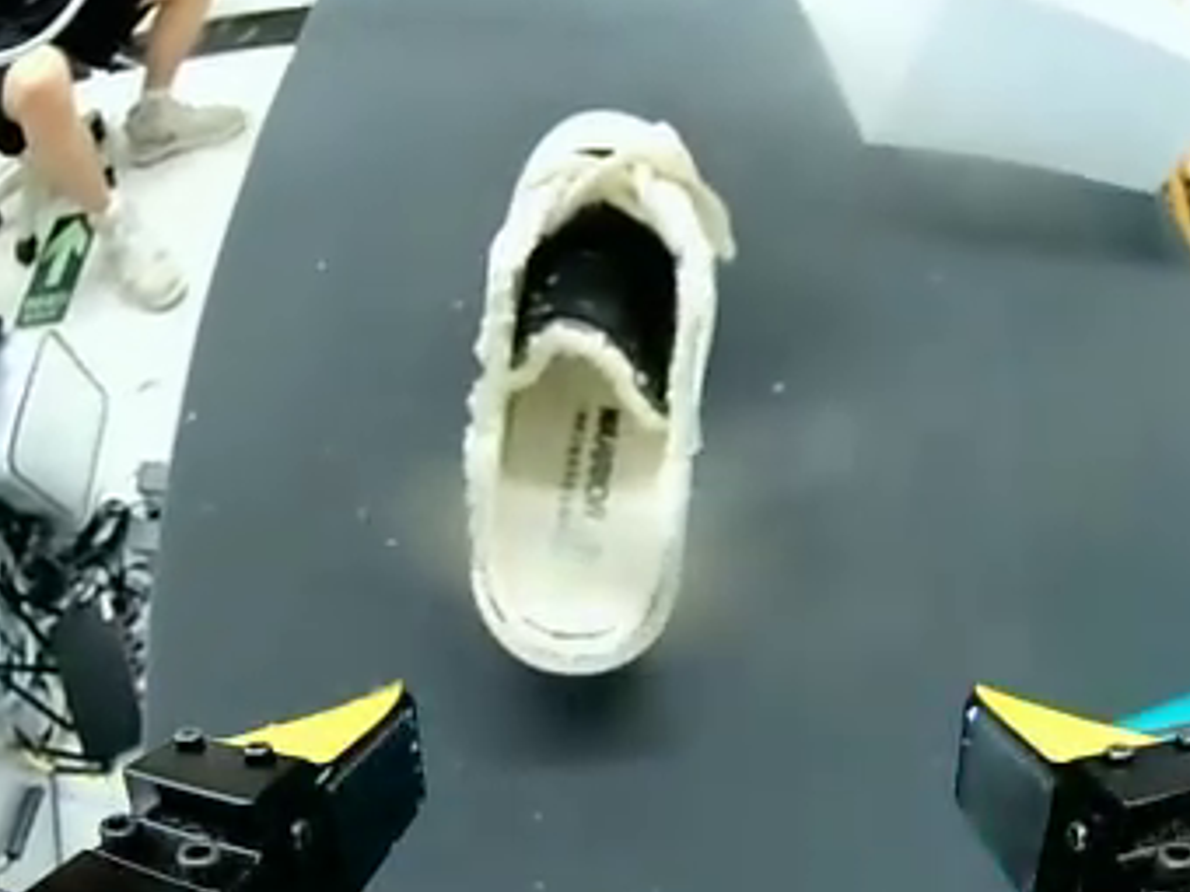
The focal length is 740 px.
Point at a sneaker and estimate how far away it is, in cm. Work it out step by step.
Location: (582, 404)
Edge pixels: (476, 375), (701, 410)
Apparent size = √((701 - 476)² + (410 - 375)²) = 228 px
Physical size ≈ 7.8 cm
Depth = focal length · physical size / apparent size = 740 · 7.8 / 228 = 25.3 cm
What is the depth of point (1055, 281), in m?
0.434
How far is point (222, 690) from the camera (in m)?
0.235
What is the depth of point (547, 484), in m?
0.275
